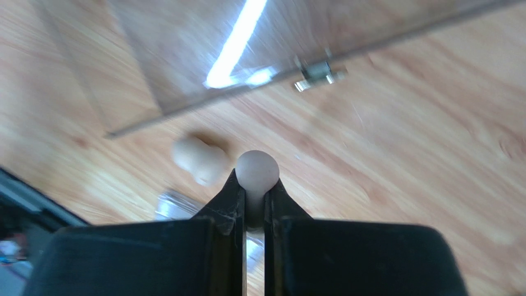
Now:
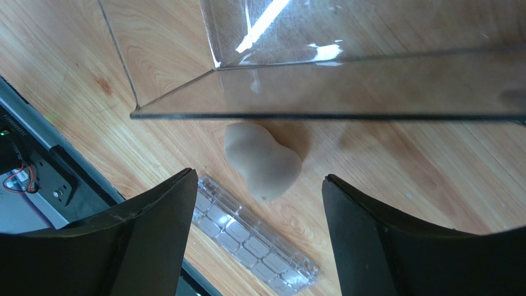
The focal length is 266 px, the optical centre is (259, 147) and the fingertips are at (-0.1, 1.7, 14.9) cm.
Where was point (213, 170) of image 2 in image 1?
[174, 183]
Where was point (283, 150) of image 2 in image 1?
[211, 147]
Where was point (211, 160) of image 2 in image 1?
[170, 176]
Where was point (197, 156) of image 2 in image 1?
[159, 175]
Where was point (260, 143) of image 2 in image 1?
[194, 146]
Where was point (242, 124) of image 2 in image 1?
[182, 139]
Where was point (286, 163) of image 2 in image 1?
[214, 155]
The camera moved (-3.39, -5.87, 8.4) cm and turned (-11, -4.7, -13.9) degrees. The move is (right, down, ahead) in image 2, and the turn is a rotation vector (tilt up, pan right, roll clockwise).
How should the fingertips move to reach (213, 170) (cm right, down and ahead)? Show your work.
Match in image 1: (174, 183)
Lens distortion: small
With the camera's turn undone = (174, 183) rotated by (11, 4.7, 13.9) degrees = (198, 114)
Shift in y = 114 - 170 = -56 px
Pixels from centre = 114 - 147 = -33 px
Depth = (focal length × move down - pixels from centre × move ahead) / shift = (266 × (-5.87) - (-33) × 8.4) / (-56) = (-1561.42 - (-277.2)) / (-56) = -1284.22 / (-56) = 22.9 cm
Right of the camera = (x - centre x) × depth / focal length = (213 - 259) × 22.9 / 266 = -4.0 cm
Down from the camera = (y - centre y) × depth / focal length = (170 - 147) × 22.9 / 266 = 2.0 cm
From the fingertips = (right, down, depth) - fingertips = (-4.0, 2.0, 22.9) - (-0.1, 1.7, 14.9) = (-3.9, 0.3, 8.0) cm
If I closed now, would that point be between the fingertips? no
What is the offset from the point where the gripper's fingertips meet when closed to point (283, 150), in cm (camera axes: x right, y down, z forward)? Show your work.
Match in image 1: (211, 147)
Lens distortion: small
With the camera's turn undone = (211, 147) rotated by (11, 4.7, 13.9) degrees = (240, 87)
Shift in y = 87 - 150 = -63 px
Pixels from centre = 87 - 147 = -60 px
Depth = (focal length × move down - pixels from centre × move ahead) / shift = (266 × (-5.87) - (-60) × 8.4) / (-63) = (-1561.42 - (-504)) / (-63) = -1057.42 / (-63) = 16.8 cm
Right of the camera = (x - centre x) × depth / focal length = (283 - 259) × 16.8 / 266 = 1.5 cm
Down from the camera = (y - centre y) × depth / focal length = (150 - 147) × 16.8 / 266 = 0.2 cm
From the fingertips = (right, down, depth) - fingertips = (1.5, 0.2, 16.8) - (-0.1, 1.7, 14.9) = (1.6, -1.5, 1.9) cm
If I closed now, would that point be between the fingertips? no
